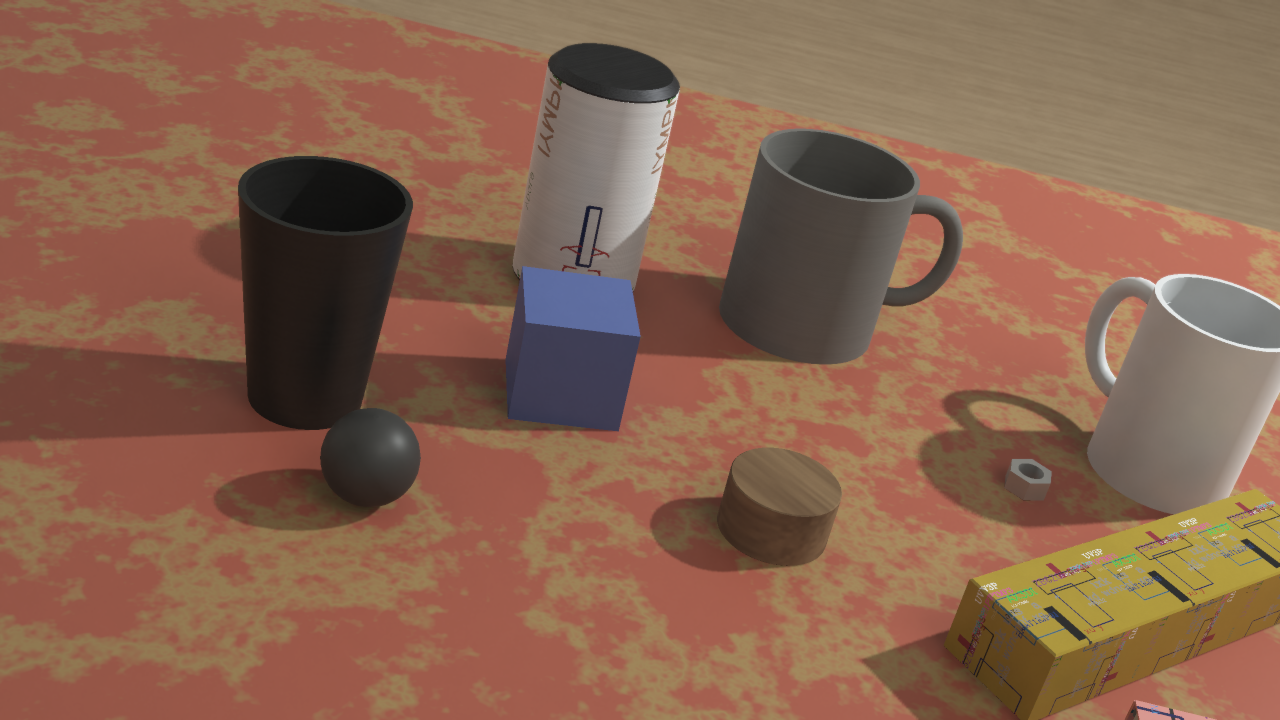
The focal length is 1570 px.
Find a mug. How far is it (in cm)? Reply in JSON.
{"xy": [826, 246], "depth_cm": 77.3}
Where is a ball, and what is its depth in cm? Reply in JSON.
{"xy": [370, 457], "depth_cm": 61.2}
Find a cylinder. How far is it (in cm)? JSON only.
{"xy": [779, 506], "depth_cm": 64.7}
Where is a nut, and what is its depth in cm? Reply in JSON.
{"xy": [1027, 479], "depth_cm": 73.5}
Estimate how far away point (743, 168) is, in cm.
100.7
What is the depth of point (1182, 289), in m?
0.77
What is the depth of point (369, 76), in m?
1.01
